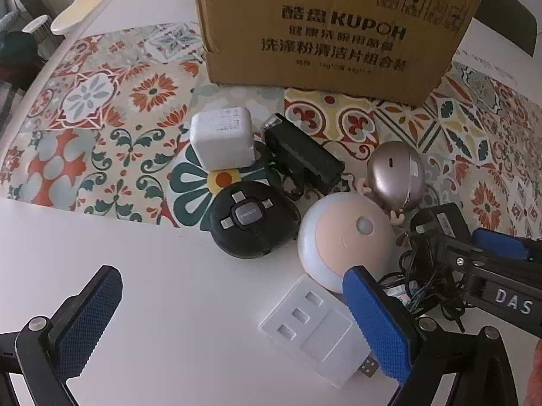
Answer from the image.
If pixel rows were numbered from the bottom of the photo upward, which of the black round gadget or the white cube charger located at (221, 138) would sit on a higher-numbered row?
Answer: the white cube charger
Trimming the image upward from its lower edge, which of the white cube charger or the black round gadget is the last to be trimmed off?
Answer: the white cube charger
